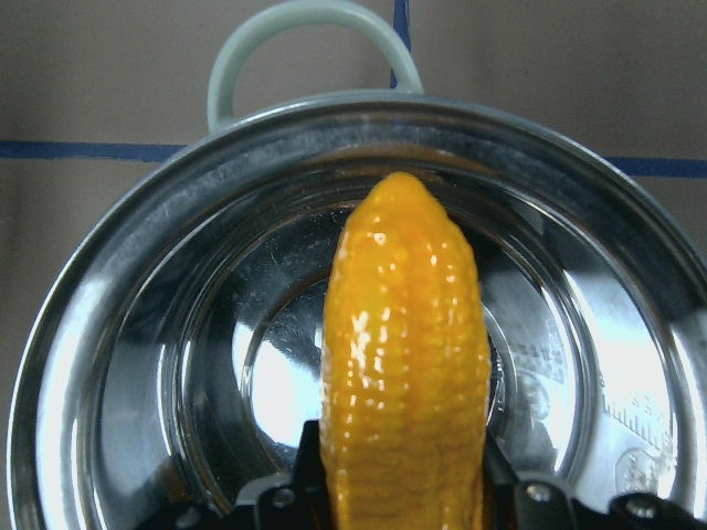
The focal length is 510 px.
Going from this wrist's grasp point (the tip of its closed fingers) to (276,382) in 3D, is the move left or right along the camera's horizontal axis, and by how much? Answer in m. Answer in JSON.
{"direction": "left", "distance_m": 0.051}

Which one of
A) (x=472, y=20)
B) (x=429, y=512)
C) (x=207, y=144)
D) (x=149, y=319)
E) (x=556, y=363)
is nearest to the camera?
(x=429, y=512)

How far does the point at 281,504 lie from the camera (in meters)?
0.109

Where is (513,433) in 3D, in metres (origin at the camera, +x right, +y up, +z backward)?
(0.074, -0.083, -0.247)

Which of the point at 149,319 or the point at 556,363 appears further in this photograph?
the point at 556,363

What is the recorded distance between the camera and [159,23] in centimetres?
28.4

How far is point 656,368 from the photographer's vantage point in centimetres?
17.9

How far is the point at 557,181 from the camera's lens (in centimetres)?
16.0

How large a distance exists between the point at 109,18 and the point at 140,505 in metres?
0.254

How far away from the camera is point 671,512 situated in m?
0.103

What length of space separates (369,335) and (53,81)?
0.270 m

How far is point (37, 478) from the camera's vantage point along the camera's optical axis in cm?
16.4

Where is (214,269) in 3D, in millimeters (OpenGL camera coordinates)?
(-62, -4, -219)

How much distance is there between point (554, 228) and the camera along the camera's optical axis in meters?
0.181

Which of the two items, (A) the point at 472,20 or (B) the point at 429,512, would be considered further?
(A) the point at 472,20

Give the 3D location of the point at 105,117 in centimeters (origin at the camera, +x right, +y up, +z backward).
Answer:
(-14.4, 8.2, -28.8)

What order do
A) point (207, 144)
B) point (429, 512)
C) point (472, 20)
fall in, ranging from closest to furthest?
point (429, 512)
point (207, 144)
point (472, 20)

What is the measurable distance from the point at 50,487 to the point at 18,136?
214mm

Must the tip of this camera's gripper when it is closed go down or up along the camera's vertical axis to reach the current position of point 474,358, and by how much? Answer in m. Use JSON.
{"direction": "up", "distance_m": 0.036}

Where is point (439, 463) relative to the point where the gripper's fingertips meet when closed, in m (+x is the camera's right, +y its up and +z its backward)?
(0.008, 0.011, 0.035)

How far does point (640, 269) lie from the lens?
16.5cm

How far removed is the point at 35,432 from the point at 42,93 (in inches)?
8.27

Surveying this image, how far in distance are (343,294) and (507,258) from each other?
4.63 inches

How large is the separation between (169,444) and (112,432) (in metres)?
0.039

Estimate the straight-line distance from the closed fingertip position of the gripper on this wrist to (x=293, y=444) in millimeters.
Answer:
103

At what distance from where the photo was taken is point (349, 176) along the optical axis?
0.185m

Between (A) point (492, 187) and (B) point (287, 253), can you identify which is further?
(B) point (287, 253)
